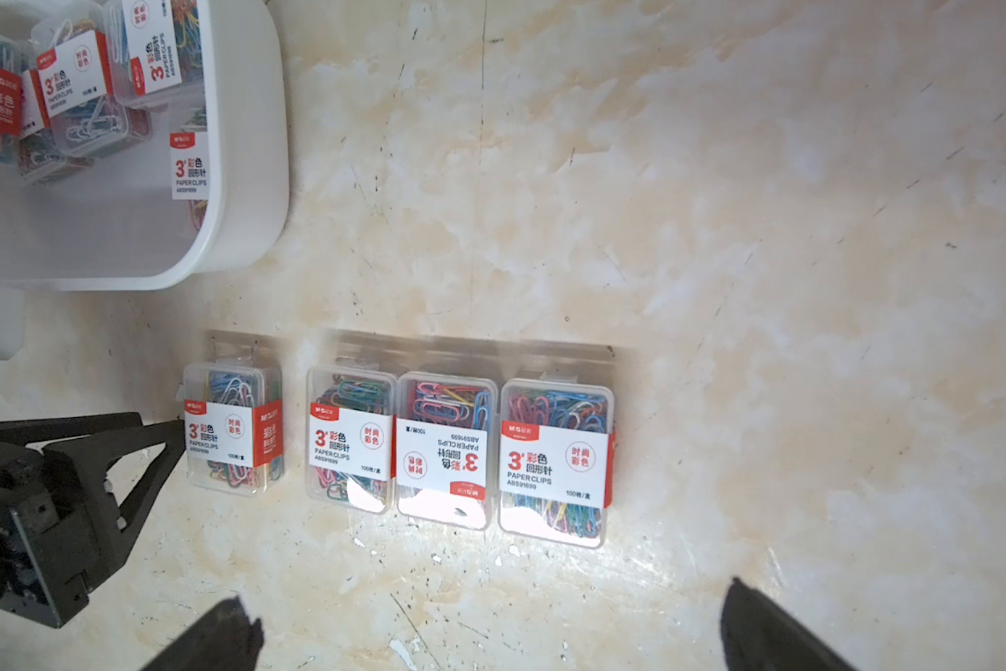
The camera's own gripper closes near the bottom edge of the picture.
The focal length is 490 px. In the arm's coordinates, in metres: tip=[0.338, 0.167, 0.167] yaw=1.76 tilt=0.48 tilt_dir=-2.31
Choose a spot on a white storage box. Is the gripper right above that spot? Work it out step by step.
White storage box: at (260, 114)
Going straight down, the gripper lands at: (577, 442)
Gap right in the picture ≈ -0.154 m
Gap up in the picture ≈ 0.142 m
Picture right, in the arm's axes = (cos(yaw), sin(yaw)) = (cos(1.76), sin(1.76)) = (-0.188, 0.982)
Picture up, in the arm's axes = (-sin(yaw), cos(yaw)) = (-0.982, -0.188)
Move = gap right × picture right + gap up × picture up = -0.154 × (-0.188, 0.982) + 0.142 × (-0.982, -0.188) = (-0.110, -0.178) m
Target = tip + move = (0.338, 0.167) + (-0.110, -0.178) = (0.228, -0.011) m
Distance to move = √((-0.110)² + (-0.178)²) = 0.209 m
Lined up (within 0.02 m)? 0.209 ≥ 0.02, so no
